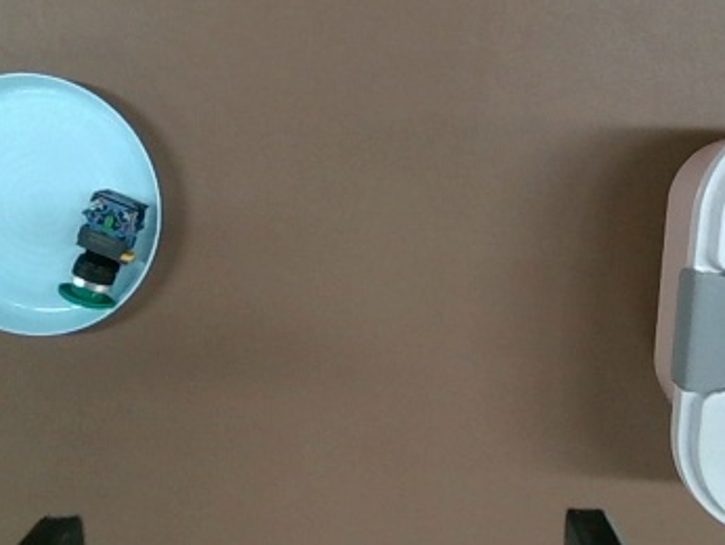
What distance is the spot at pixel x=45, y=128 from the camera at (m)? 0.572
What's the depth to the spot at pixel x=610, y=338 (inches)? 23.0
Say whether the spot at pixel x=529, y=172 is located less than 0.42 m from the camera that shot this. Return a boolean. false
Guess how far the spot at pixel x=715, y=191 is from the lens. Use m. 0.412
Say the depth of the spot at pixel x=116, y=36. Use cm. 55.9
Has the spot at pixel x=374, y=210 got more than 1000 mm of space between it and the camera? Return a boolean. false
